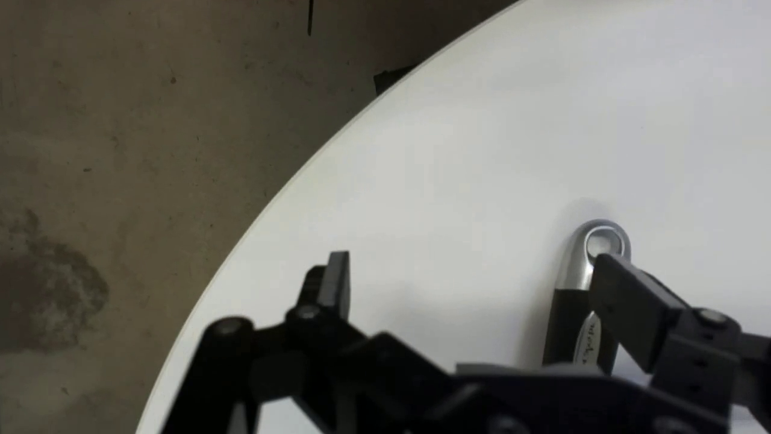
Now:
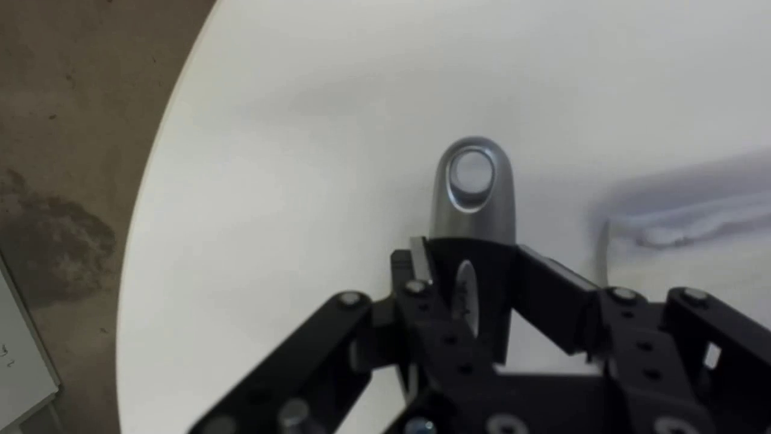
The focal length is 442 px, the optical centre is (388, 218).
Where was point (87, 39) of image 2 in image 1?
[142, 110]
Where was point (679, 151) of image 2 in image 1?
hidden
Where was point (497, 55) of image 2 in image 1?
[549, 228]
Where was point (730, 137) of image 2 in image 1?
hidden
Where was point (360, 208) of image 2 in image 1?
[409, 331]
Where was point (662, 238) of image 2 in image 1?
hidden
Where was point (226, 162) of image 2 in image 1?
[298, 270]
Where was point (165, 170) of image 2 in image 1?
[242, 267]
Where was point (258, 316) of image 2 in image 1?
[289, 416]
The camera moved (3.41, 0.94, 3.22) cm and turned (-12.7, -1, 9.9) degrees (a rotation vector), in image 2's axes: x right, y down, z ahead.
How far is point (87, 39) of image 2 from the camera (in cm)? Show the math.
Match in image 1: (142, 110)
Lens distortion: small
Without the rotation = (142, 110) rotated by (12.7, 1, -9.9) degrees = (110, 49)
Disparity in x = 110 - 87 = 23 px
Pixels from centre = 110 - 388 = -278 px
Depth = (focal length · move right - pixels from centre · move ahead) / disparity = (442 · 3.41 - (-278) · 3.22) / 23 = (1507.22 - (-895.16)) / 23 = 2402.38 / 23 = 104.5 cm
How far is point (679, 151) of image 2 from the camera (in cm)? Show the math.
Match in image 1: hidden, so can't triangulate
Estimated depth ≈ 17.6 cm
